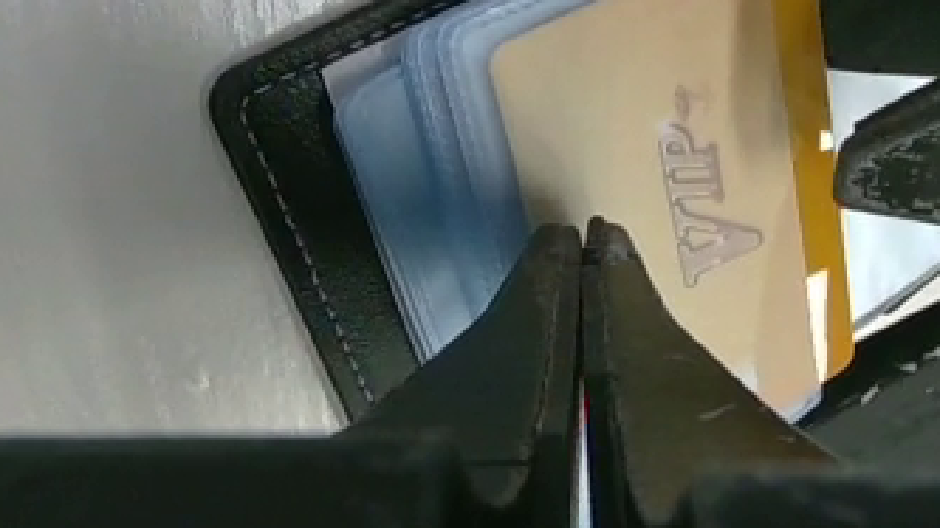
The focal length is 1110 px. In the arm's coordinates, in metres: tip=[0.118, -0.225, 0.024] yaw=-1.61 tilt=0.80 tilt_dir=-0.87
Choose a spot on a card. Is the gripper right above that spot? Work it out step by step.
Card: at (664, 108)
Where the gripper would land: (527, 216)
Offset right in the image ~ 0.017 m
Offset up in the image ~ 0.015 m
Image right, in the arm's axes = (cos(yaw), sin(yaw)) = (cos(-1.61), sin(-1.61)) = (-0.039, -0.999)
Image up, in the arm's axes = (-sin(yaw), cos(yaw)) = (0.999, -0.039)
Move = offset right * image right + offset up * image up = 0.017 * (-0.039, -0.999) + 0.015 * (0.999, -0.039) = (0.014, -0.018) m
Goal = tip + move = (0.118, -0.225) + (0.014, -0.018) = (0.132, -0.243) m
Length of the move = sqrt(0.014**2 + (-0.018)**2) = 0.023 m
Lined up (within 0.02 m)? 0.023 >= 0.02, so no
